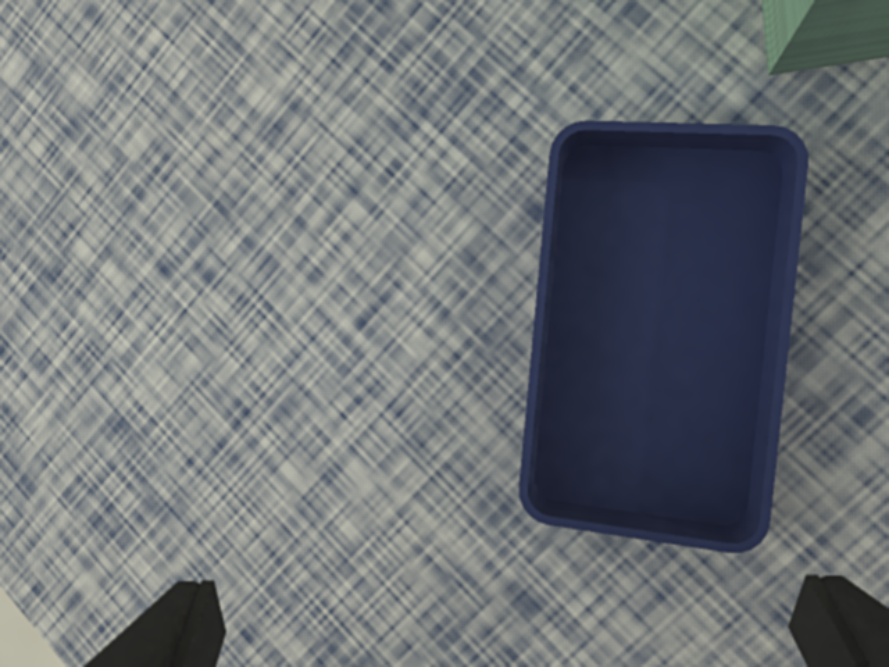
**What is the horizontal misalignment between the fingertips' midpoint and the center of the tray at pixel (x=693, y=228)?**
Roughly 0.05 metres.

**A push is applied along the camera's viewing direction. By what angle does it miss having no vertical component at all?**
Roughly 77°.

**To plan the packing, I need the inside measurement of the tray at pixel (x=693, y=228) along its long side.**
Roughly 0.08 metres.

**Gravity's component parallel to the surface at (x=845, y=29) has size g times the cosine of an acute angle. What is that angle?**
Roughly 0°.

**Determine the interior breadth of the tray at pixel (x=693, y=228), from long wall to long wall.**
Roughly 0.04 metres.

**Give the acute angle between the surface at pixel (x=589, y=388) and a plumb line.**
Roughly 90°.

